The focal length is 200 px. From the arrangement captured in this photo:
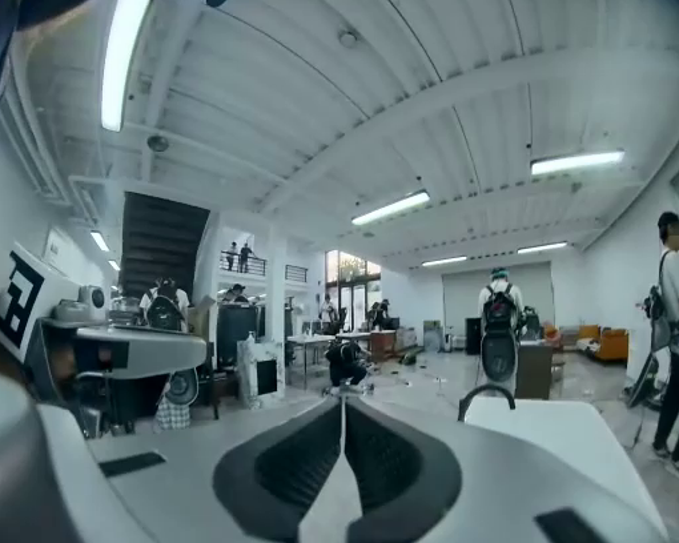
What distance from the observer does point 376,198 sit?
3.07 metres

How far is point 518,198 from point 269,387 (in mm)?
4545

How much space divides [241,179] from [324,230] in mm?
1912

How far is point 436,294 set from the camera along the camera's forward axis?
475.2 centimetres

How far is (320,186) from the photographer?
2.77 metres

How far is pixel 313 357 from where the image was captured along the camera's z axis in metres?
3.49

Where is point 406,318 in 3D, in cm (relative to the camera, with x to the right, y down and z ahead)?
(177.2, 122.3, 498.5)

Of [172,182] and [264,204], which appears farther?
[264,204]

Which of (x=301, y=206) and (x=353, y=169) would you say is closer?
(x=353, y=169)

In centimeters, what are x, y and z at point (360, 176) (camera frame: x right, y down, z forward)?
(26.8, -126.4, 254.8)

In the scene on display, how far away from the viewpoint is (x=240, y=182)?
2.53m

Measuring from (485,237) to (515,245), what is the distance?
70.8 cm

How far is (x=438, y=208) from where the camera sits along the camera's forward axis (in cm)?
315.9

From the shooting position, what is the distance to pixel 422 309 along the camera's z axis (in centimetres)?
484.1

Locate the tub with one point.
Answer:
(554, 438)

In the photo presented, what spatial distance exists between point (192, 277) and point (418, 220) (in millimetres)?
4289

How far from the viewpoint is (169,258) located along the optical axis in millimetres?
2875

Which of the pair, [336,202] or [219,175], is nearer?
[219,175]
